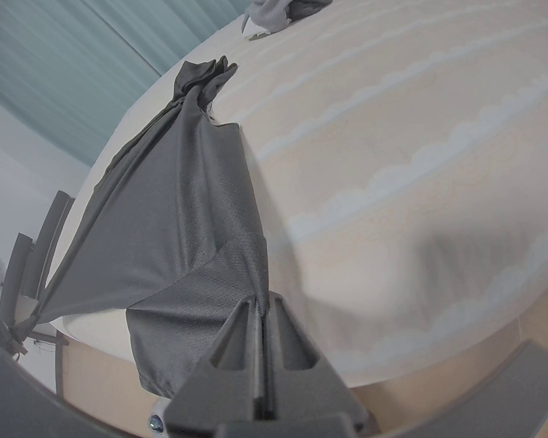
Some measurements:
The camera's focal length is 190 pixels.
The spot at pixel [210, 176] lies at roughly 14.0 cm from the camera.
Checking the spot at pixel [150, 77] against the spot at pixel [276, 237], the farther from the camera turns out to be the spot at pixel [150, 77].
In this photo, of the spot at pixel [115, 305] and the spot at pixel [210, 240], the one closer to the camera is the spot at pixel [210, 240].
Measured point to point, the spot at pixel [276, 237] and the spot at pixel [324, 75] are 15.9 cm apart.
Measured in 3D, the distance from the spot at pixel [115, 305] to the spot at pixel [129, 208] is 12.3 cm.
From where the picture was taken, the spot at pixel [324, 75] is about 15.2 cm away.
